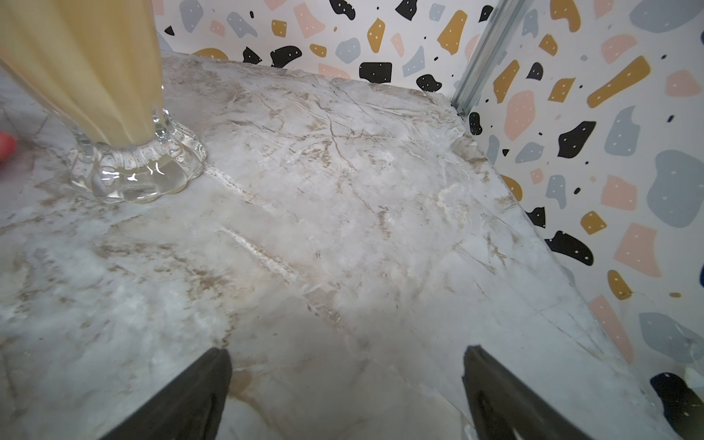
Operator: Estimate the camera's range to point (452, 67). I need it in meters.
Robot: About 0.427 meters
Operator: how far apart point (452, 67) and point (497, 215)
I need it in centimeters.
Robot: About 29.4 centimeters
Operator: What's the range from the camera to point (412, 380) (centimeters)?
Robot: About 15.2 centimeters
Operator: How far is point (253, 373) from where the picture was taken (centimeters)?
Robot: About 13.8 centimeters
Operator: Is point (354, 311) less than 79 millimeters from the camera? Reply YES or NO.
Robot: NO
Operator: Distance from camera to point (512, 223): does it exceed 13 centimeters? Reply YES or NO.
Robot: YES
